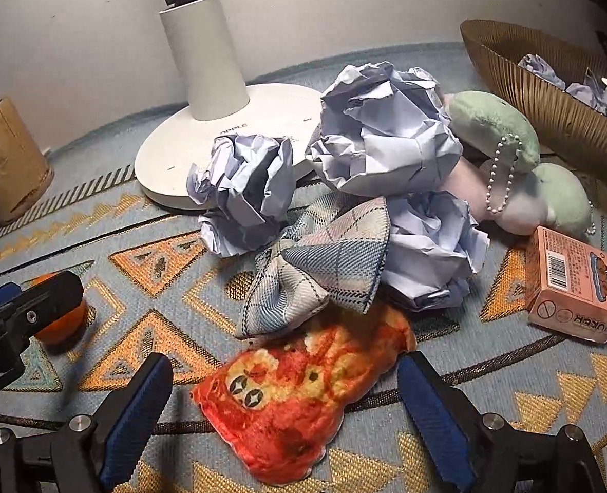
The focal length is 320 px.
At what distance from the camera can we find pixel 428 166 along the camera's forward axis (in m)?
0.096

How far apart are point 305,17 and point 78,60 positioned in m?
0.230

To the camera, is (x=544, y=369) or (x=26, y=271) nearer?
(x=544, y=369)

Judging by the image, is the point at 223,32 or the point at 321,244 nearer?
the point at 321,244

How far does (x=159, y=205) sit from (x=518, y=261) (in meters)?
0.223

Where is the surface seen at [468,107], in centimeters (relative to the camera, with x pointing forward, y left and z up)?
(11.9, -7.5, 6.4)

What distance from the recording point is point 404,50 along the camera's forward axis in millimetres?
277

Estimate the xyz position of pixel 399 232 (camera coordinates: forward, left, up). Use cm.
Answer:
(10.9, -3.4, 0.5)

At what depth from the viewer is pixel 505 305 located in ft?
0.412

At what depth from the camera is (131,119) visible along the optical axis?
287 mm

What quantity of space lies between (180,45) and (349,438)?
255 mm

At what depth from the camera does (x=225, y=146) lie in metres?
0.135

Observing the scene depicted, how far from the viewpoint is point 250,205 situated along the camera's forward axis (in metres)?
0.128

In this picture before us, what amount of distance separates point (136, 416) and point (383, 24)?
0.354m

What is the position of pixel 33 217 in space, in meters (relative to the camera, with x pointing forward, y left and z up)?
(0.229, 0.266, 0.035)

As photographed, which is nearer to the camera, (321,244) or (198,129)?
(321,244)

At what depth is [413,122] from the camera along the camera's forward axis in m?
0.099

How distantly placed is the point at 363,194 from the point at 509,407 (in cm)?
10.5

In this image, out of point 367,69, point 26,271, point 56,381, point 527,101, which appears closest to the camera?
point 367,69

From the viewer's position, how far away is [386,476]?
89 millimetres

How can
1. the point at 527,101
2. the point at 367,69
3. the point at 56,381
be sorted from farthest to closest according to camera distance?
the point at 527,101, the point at 56,381, the point at 367,69

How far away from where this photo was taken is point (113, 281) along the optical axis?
0.531 ft

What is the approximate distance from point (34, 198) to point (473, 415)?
38.8cm
